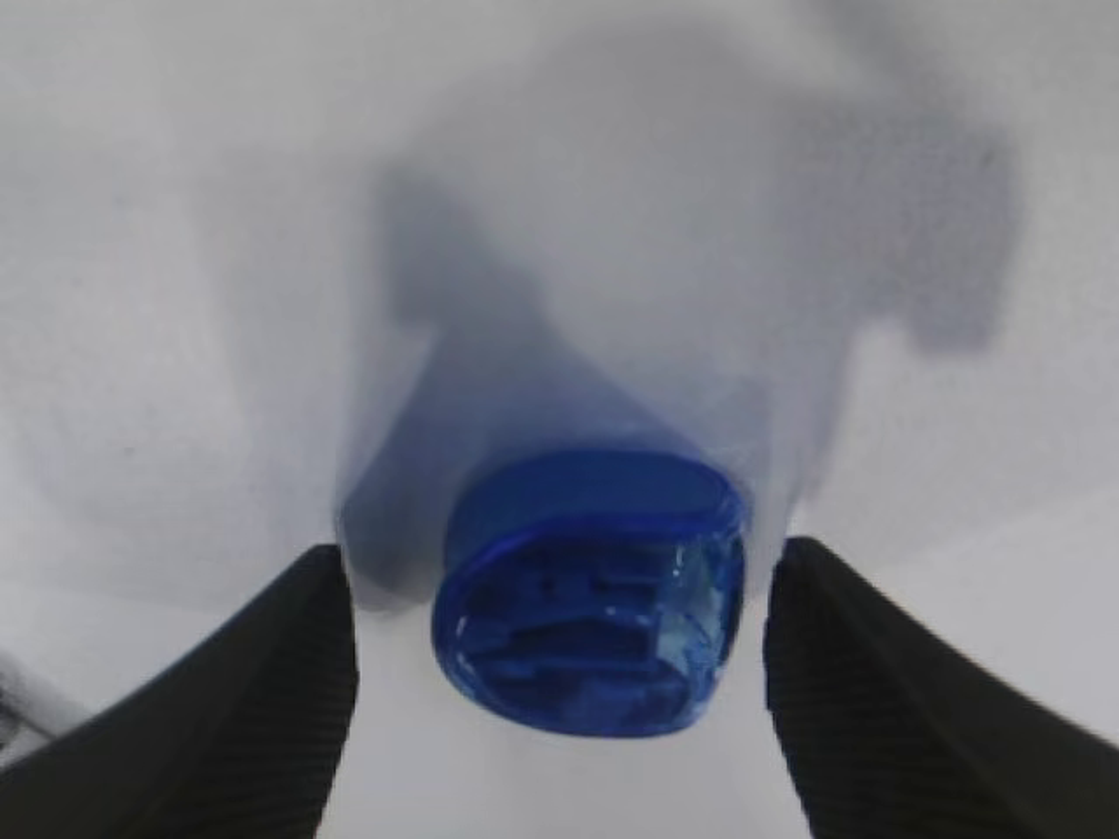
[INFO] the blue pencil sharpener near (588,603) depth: 10.7 centimetres
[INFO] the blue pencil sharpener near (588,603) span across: 4.0 centimetres
